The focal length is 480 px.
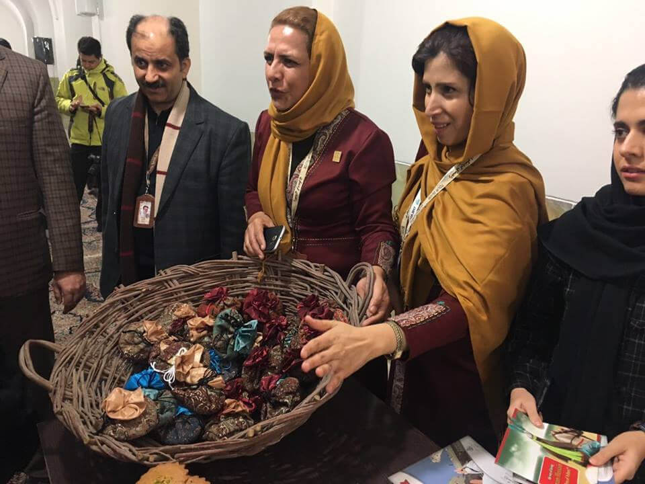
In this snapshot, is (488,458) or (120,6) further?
(120,6)

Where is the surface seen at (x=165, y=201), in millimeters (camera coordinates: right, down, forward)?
(-513, -133, 1572)

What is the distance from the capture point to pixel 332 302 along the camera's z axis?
1095 millimetres

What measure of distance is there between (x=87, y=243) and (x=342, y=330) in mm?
3626

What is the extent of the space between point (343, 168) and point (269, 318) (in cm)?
51

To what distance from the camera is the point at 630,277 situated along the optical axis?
0.86m

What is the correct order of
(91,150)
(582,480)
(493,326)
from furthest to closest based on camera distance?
(91,150), (493,326), (582,480)

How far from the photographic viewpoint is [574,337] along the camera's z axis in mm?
946

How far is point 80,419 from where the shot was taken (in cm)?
78

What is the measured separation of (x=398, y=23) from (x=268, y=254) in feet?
5.57

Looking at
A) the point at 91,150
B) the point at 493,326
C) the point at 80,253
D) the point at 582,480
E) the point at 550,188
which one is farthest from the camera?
the point at 91,150

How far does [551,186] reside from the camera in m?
1.79

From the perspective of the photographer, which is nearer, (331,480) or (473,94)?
(331,480)

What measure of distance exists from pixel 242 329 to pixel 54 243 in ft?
2.57

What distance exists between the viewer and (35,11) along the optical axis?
8.40 m

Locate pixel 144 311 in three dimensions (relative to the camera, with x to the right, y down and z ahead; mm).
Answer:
(-414, 162, 1116)

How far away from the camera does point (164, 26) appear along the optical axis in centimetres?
156

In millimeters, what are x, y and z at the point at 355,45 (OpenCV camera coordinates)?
(183, -1105, 2701)

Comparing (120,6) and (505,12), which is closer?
(505,12)

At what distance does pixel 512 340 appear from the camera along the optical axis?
1037 mm

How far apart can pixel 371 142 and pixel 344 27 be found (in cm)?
161

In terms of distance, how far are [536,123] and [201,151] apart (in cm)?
123

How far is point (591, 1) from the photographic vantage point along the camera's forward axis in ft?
5.08
